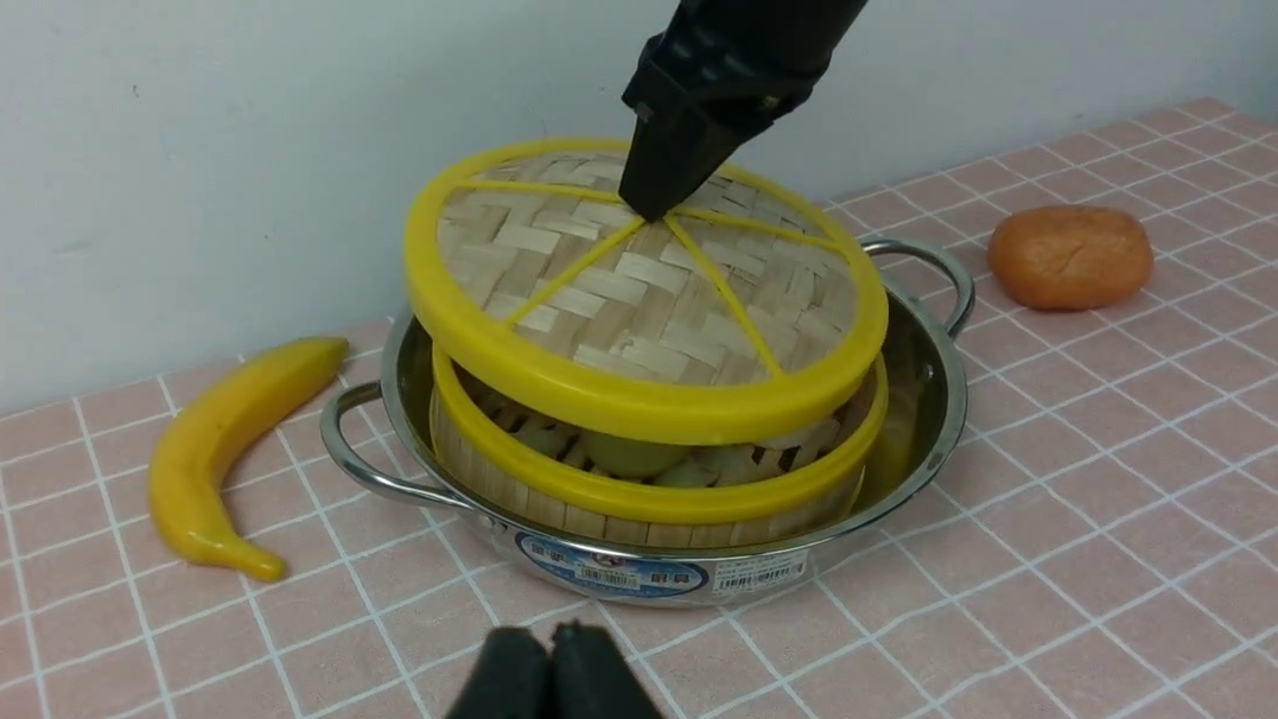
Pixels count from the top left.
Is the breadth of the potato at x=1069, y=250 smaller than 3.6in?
Yes
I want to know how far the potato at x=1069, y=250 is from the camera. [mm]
Roughly 622mm from the viewpoint.
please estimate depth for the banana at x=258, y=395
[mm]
Around 571mm.
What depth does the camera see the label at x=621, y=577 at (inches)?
Approximately 17.4in.
